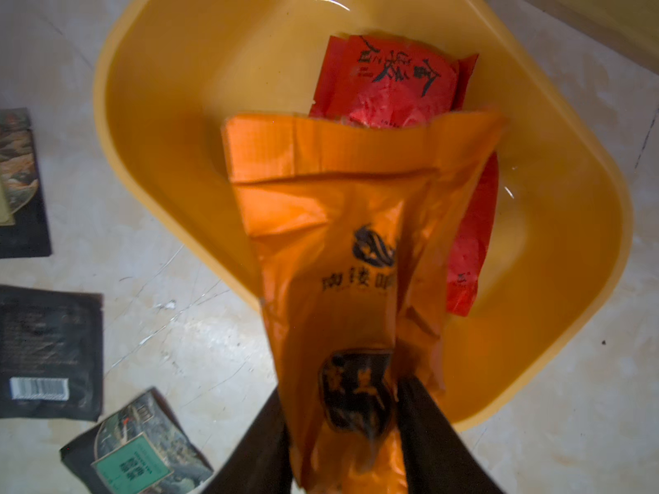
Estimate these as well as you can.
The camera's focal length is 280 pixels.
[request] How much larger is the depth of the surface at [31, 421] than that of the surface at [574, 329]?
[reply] approx. 8.8 cm
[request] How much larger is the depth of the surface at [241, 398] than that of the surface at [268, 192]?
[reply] approx. 14.4 cm
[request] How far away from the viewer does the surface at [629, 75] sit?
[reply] approx. 17.9 cm
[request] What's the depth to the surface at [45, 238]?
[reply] approx. 20.4 cm
